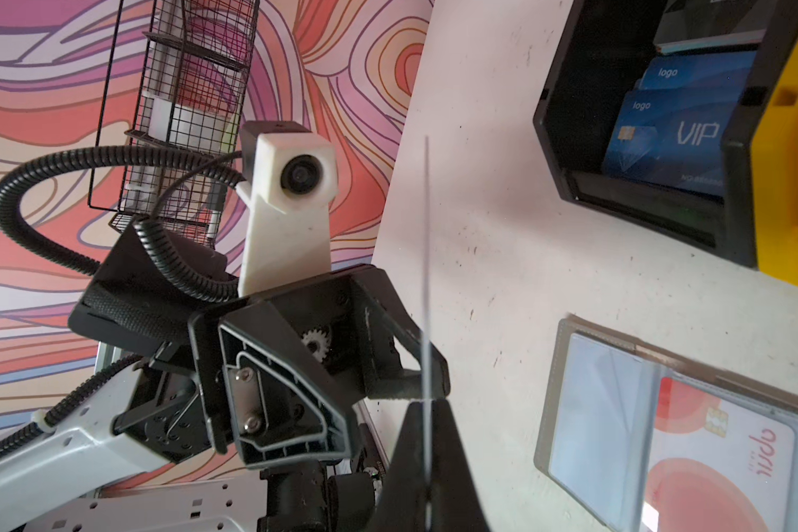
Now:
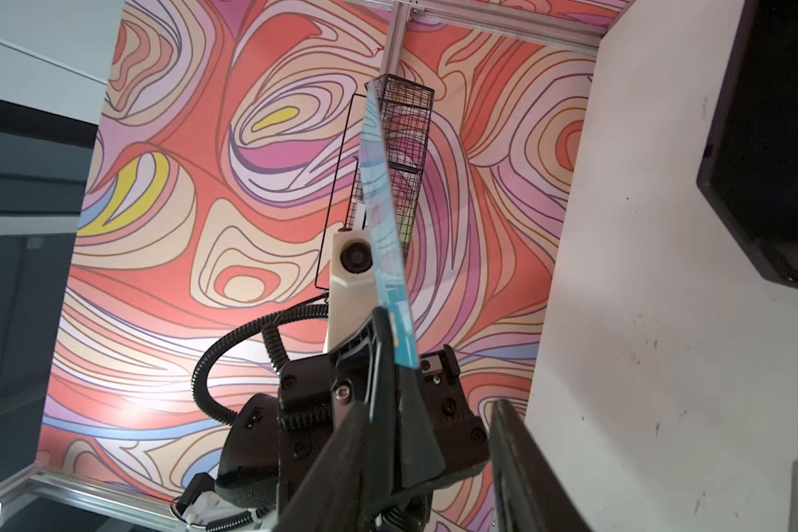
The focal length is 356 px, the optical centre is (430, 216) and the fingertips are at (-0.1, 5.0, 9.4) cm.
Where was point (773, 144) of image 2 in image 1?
[584, 96]
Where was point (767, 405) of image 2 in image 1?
[548, 287]
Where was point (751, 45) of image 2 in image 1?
[583, 10]
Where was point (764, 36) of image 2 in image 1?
[594, 5]
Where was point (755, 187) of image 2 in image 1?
[569, 129]
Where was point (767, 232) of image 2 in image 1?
[568, 163]
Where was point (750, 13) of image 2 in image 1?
out of view
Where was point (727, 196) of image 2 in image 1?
[550, 133]
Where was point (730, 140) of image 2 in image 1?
[559, 88]
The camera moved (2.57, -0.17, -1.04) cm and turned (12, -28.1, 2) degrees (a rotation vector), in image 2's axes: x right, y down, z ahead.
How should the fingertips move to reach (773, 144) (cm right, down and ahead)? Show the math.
In image 1: (584, 96)
Lens distortion: small
Without the rotation = (584, 96) rotated by (-12, 28.1, -2) degrees = (848, 131)
Shift in x = 848 − 773 = 75 px
Pixels from centre = 848 − 430 = 418 px
Depth = (focal length × move right − pixels from centre × move ahead) / shift = (356 × 2.57 − 418 × (-1.04)) / 75 = (914.92 − (-434.72)) / 75 = 1349.64 / 75 = 18.0 cm
Right of the camera ≈ 17.5 cm
Down from the camera ≈ -3.4 cm
Offset = (right, down, depth) − fingertips = (17.5, -3.4, 18.0) − (-0.1, 5.0, 9.4) = (17.6, -8.4, 8.6) cm
Between the fingers? no
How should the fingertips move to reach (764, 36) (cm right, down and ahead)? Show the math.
In image 1: (594, 5)
Lens distortion: small
Without the rotation = (594, 5) rotated by (-12, 28.1, -2) degrees = (840, 19)
Shift in x = 840 − 764 = 76 px
Pixels from centre = 840 − 430 = 410 px
Depth = (focal length × move right − pixels from centre × move ahead) / shift = (356 × 2.57 − 410 × (-1.04)) / 76 = (914.92 − (-426.4)) / 76 = 1341.32 / 76 = 17.6 cm
Right of the camera ≈ 16.6 cm
Down from the camera ≈ -8.3 cm
Offset = (right, down, depth) − fingertips = (16.6, -8.3, 17.6) − (-0.1, 5.0, 9.4) = (16.7, -13.3, 8.2) cm
Between the fingers? no
